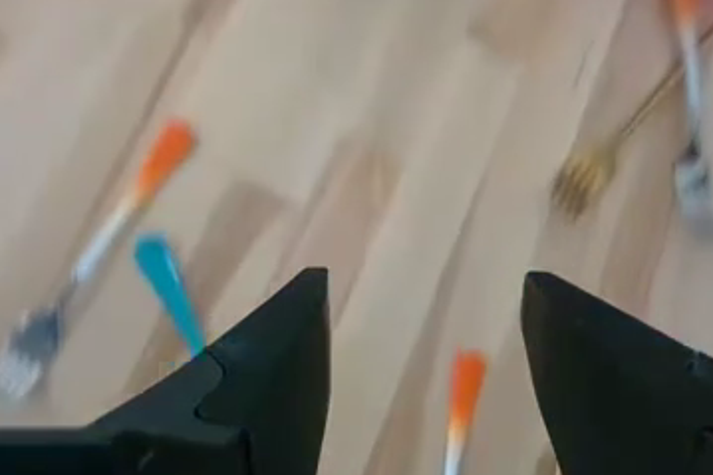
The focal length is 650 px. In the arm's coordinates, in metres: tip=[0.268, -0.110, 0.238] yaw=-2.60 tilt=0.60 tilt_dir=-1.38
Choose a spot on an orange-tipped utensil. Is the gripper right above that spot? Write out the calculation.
Orange-tipped utensil: at (18, 366)
Where the gripper would land: (287, 316)
Gap right in the picture ≈ -0.133 m
Gap up in the picture ≈ -0.025 m
Picture right, in the arm's axes = (cos(yaw), sin(yaw)) = (cos(-2.60), sin(-2.60)) = (-0.857, -0.516)
Picture up, in the arm's axes = (-sin(yaw), cos(yaw)) = (0.516, -0.857)
Move = gap right · picture right + gap up · picture up = -0.133 · (-0.857, -0.516) + (-0.025) · (0.516, -0.857) = (0.101, 0.090) m
New position = tip + move = (0.268, -0.110) + (0.101, 0.090) = (0.369, -0.020) m
Length of the move = √(0.101² + 0.090²) = 0.135 m
Lined up (within 0.02 m)? 0.135 ≥ 0.02, so no
